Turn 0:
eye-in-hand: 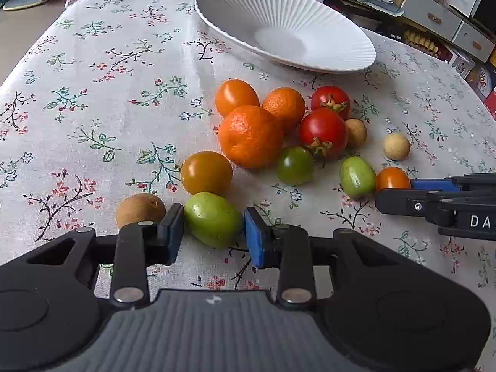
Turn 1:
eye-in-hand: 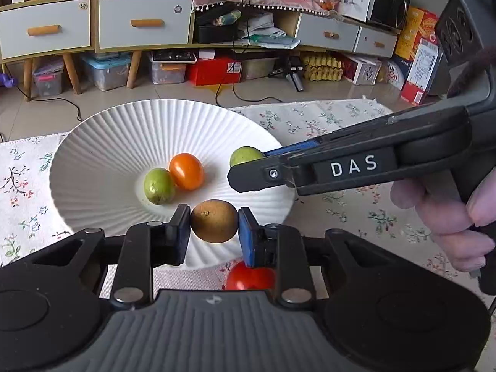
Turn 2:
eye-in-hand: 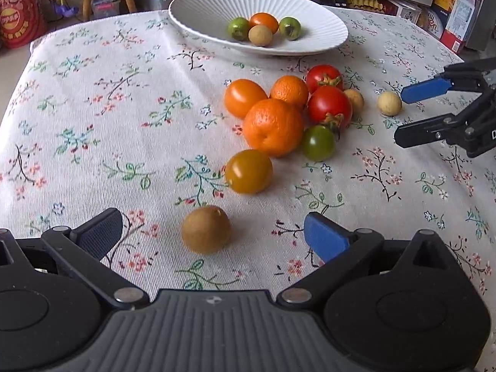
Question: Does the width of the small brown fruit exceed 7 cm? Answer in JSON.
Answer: {"result": false}

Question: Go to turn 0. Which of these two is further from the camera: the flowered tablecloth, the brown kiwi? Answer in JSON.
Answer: {"result": "flowered tablecloth"}

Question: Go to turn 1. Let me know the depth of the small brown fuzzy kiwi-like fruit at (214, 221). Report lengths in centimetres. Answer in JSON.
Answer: {"result_cm": 13.9}

